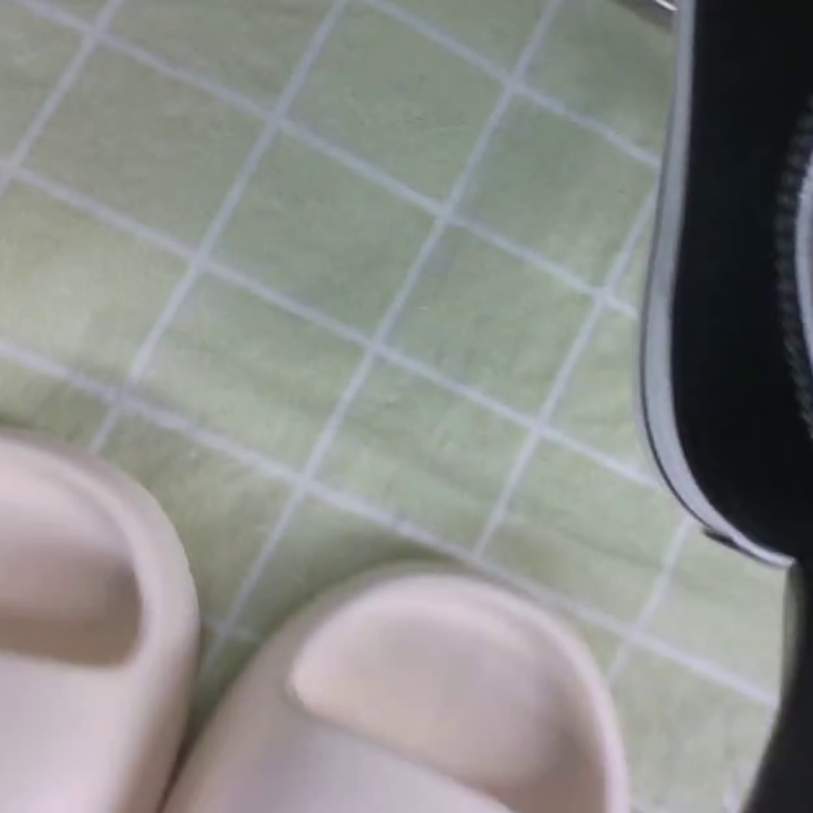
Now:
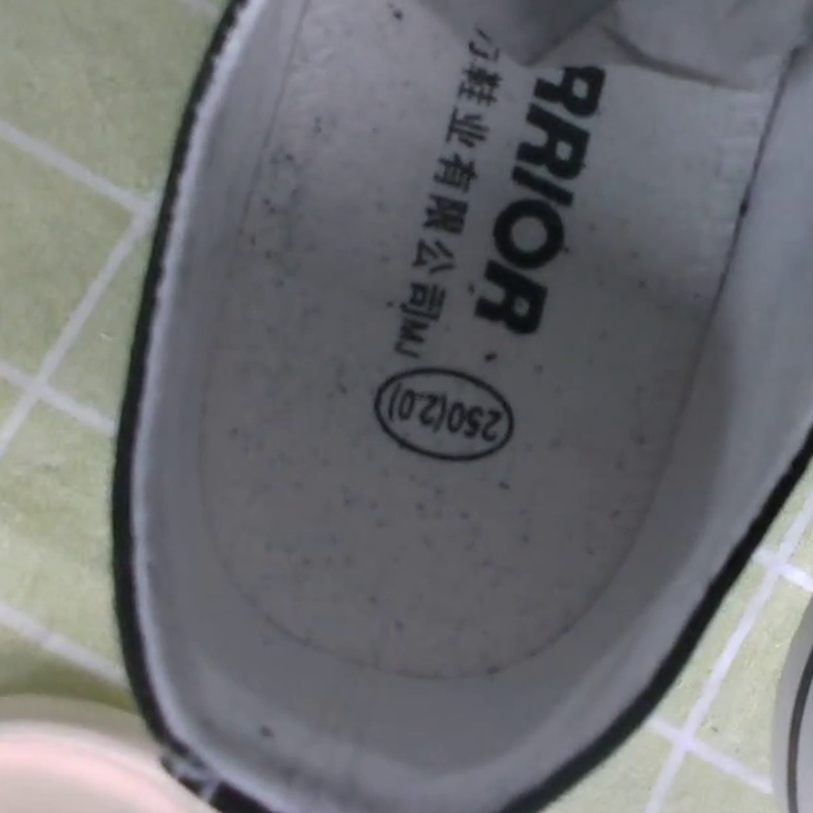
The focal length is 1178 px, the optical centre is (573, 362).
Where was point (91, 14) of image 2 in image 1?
[401, 71]
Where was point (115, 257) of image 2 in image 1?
[424, 250]
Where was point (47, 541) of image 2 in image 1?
[391, 460]
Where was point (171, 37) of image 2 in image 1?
[458, 86]
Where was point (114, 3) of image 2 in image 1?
[416, 62]
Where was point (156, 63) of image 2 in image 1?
[449, 106]
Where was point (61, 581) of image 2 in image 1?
[403, 489]
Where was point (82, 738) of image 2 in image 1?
[445, 594]
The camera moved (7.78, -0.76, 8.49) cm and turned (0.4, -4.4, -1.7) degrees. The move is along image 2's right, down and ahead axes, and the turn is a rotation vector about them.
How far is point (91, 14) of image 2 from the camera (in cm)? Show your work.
Match in image 1: (401, 71)
Lens distortion: small
Without the rotation = (401, 71) rotated by (-0.4, 4.4, 1.7) degrees = (501, 78)
Parallax in x = 501 − 91 = 410 px
Pixels from centre = 501 − 573 = -72 px
Depth = (focal length × move right − pixels from centre × move ahead) ÷ parallax = (1178 × 7.78 − (-72) × 8.49) ÷ 410 = (9164.84 − (-611.28)) ÷ 410 = 9776.12 ÷ 410 = 23.8 cm
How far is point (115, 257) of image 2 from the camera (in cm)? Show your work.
Match in image 1: (424, 250)
Lens distortion: small
Without the rotation = (424, 250) rotated by (-0.4, 4.4, 1.7) degrees = (518, 256)
Parallax in x = 518 − 115 = 403 px
Pixels from centre = 518 − 573 = -55 px
Depth = (focal length × move right − pixels from centre × move ahead) ÷ parallax = (1178 × 7.78 − (-55) × 8.49) ÷ 403 = (9164.84 − (-466.95)) ÷ 403 = 9631.79 ÷ 403 = 23.9 cm
